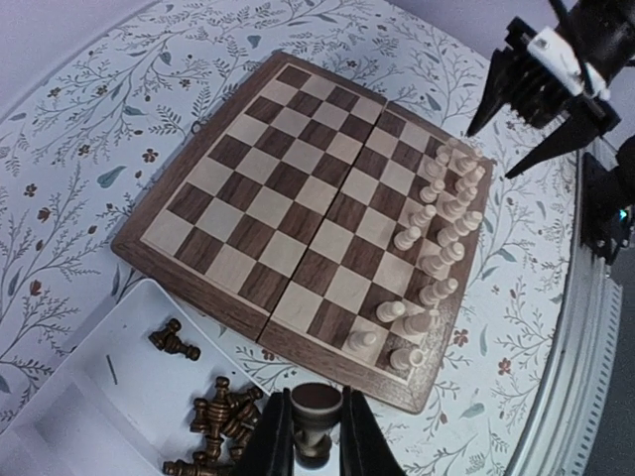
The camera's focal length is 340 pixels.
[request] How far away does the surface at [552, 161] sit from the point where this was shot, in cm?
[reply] about 42 cm
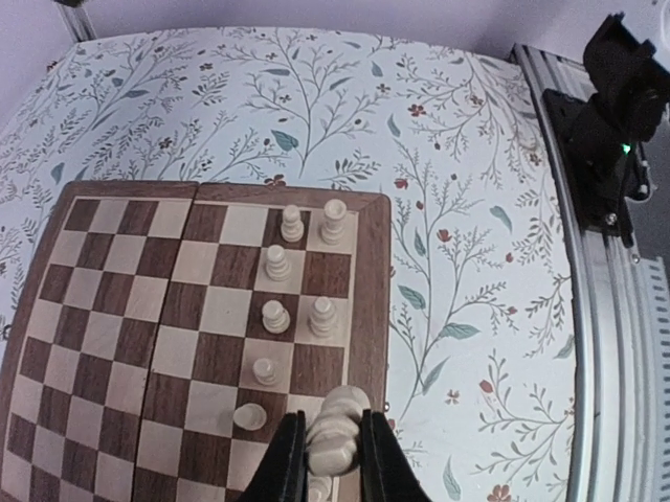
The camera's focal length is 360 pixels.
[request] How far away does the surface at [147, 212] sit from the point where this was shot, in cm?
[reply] about 24 cm
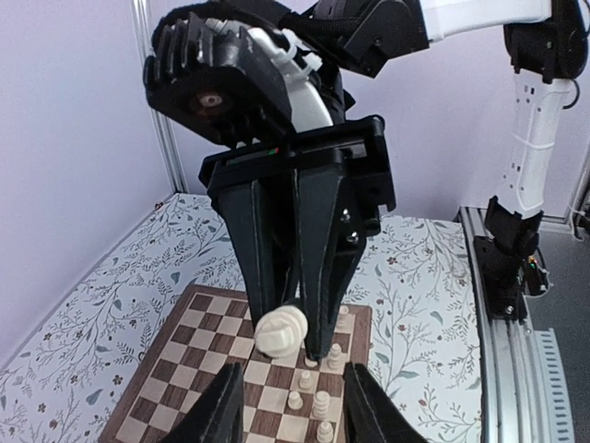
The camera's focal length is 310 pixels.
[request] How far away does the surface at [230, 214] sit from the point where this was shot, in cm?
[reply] about 14 cm
